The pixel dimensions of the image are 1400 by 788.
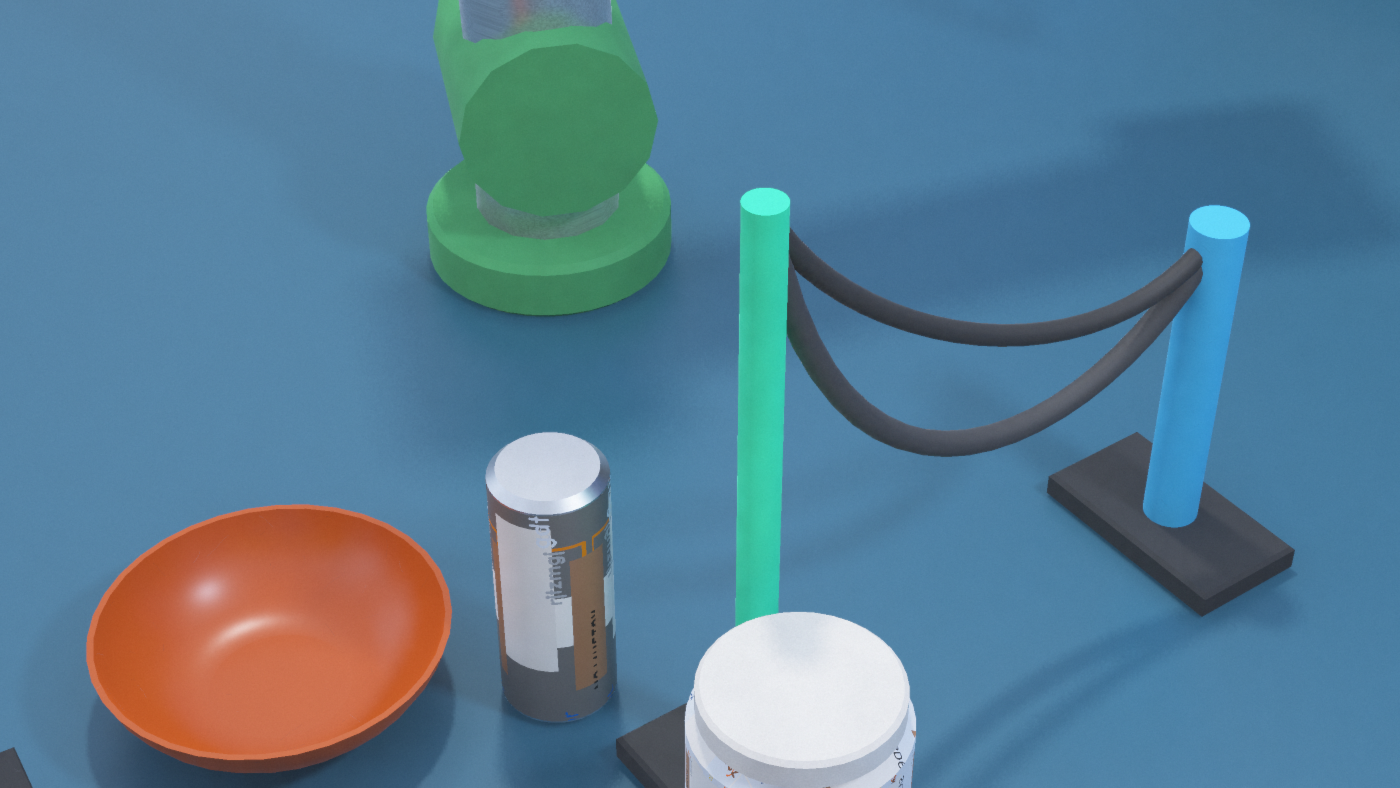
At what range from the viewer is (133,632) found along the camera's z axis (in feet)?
3.415

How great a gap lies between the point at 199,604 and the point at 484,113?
0.300 metres

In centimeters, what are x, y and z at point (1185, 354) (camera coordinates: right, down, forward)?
(22.4, -1.8, 104.7)

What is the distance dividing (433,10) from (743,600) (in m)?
0.715

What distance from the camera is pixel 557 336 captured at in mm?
1256

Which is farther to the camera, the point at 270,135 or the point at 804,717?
the point at 270,135

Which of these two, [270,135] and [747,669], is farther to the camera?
[270,135]

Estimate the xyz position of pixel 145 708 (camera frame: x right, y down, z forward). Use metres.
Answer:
(-0.248, 0.141, 1.015)

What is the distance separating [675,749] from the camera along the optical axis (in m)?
0.997

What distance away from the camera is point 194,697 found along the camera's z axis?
1036 mm

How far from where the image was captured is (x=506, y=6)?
3.864 ft

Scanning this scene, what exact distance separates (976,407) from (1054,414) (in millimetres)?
200

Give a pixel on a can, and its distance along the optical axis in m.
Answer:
(553, 575), 0.967 m

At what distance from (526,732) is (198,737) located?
14.6 cm

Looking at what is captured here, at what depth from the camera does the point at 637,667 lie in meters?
1.057

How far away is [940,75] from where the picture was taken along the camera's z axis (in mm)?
1473

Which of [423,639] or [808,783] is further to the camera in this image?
[423,639]

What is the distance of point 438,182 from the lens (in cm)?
131.6
